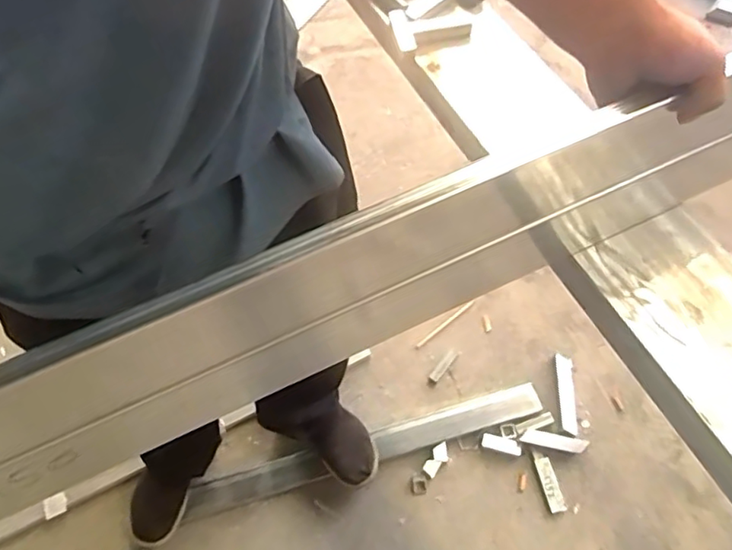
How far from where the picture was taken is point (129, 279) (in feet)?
1.70

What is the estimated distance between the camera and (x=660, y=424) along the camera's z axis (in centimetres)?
120.3

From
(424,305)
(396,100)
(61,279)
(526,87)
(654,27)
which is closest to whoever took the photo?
(654,27)

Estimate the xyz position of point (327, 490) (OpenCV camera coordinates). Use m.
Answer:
(-0.077, 0.433, 1.190)

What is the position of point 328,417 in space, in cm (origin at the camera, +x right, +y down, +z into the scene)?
(-7.6, 28.9, 119.6)

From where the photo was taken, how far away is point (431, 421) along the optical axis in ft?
4.18

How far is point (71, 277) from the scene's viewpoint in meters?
0.51

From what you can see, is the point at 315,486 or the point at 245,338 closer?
the point at 315,486

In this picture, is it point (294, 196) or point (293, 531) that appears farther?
point (293, 531)

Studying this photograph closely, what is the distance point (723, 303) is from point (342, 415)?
2.566 feet

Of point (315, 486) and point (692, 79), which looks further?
point (315, 486)

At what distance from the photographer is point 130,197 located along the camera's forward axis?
0.38m

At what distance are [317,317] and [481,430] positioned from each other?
46.1 cm

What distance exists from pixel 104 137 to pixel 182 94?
4.6cm

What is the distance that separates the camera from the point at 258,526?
121.1cm

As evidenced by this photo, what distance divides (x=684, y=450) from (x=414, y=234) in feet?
2.40

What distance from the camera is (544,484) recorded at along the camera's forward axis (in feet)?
3.90

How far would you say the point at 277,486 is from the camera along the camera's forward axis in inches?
46.13

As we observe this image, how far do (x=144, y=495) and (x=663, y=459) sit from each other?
1040 millimetres

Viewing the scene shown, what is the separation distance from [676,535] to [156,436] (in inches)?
43.11

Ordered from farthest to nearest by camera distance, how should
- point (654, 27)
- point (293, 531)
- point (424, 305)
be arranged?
point (424, 305) → point (293, 531) → point (654, 27)

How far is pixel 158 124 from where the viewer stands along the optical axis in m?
0.32

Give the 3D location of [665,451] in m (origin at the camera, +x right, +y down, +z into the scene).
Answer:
(0.598, 0.352, 1.180)
